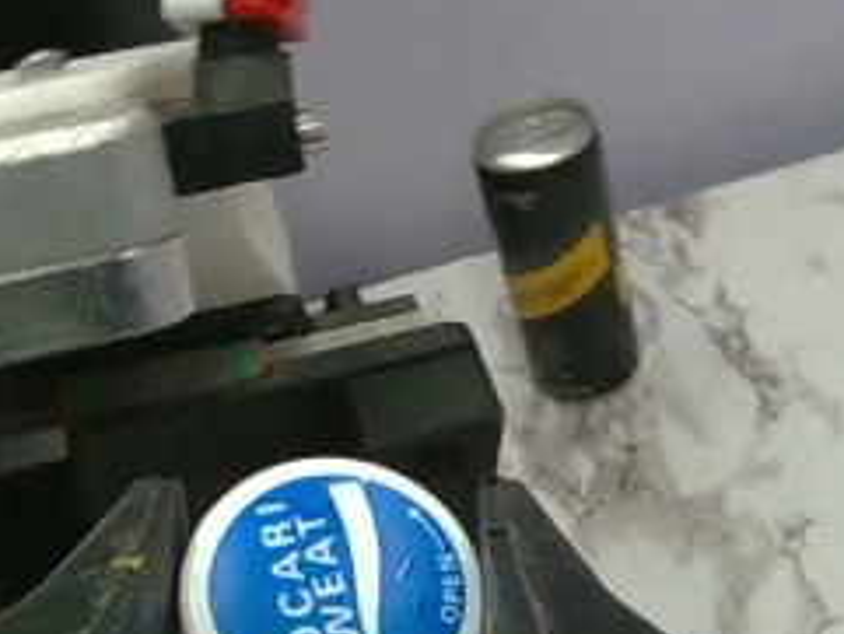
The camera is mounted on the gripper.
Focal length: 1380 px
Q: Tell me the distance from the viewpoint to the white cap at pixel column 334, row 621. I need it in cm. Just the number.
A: 11.2
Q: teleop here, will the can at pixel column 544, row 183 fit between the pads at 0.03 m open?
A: nope
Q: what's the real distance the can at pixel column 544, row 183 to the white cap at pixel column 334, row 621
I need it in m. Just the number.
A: 0.481
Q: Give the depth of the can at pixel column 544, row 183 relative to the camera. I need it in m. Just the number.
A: 0.580
